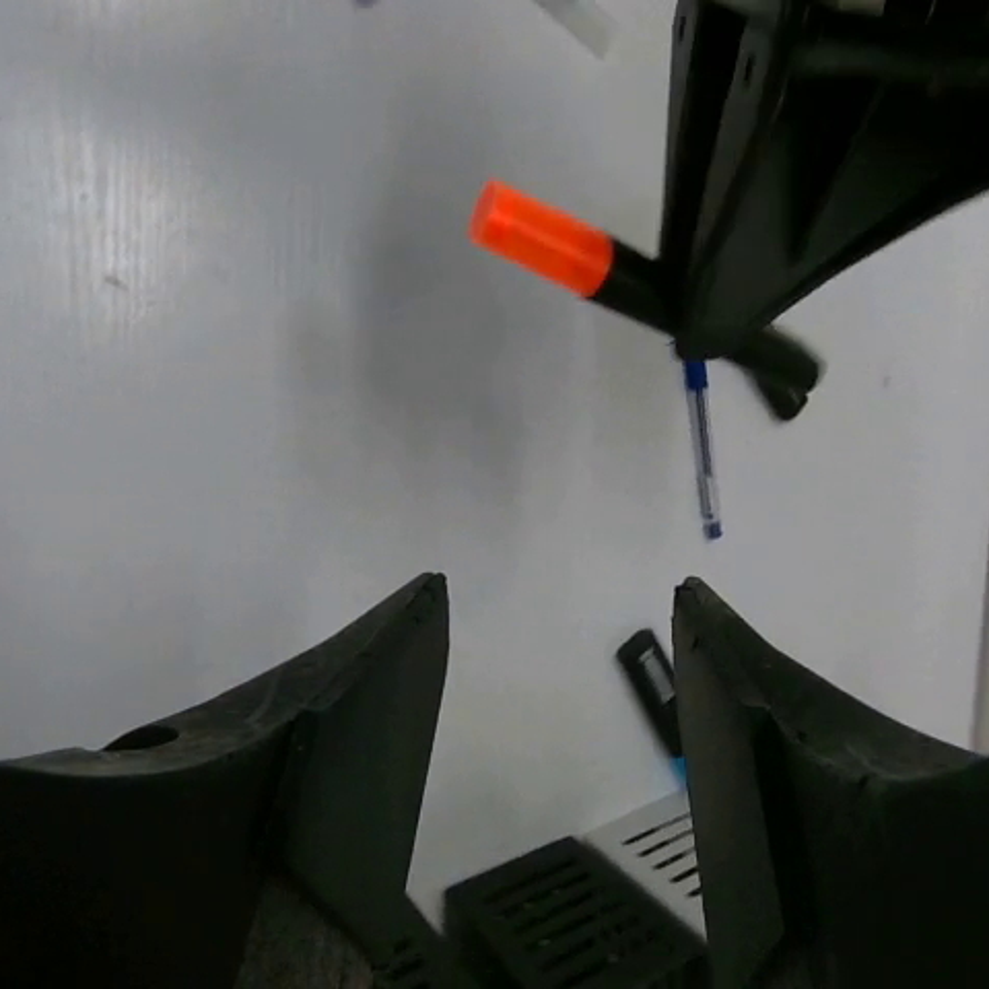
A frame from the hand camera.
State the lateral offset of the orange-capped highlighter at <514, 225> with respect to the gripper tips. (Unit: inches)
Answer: Around 0.5 in to the left.
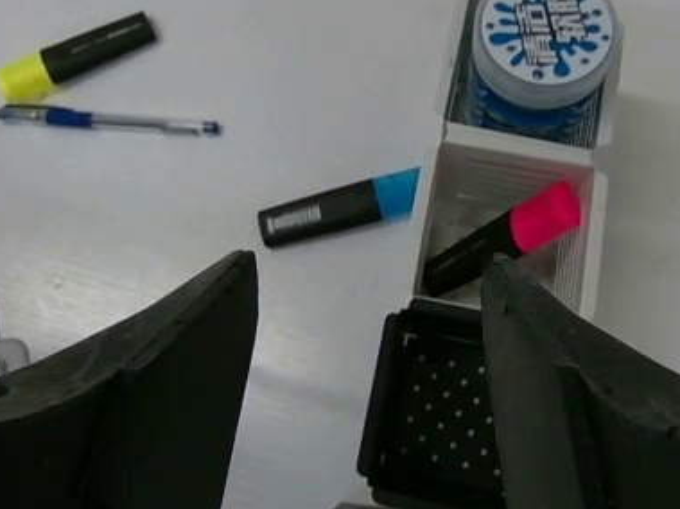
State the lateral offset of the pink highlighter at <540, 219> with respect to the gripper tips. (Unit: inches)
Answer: Around 3.1 in to the right.
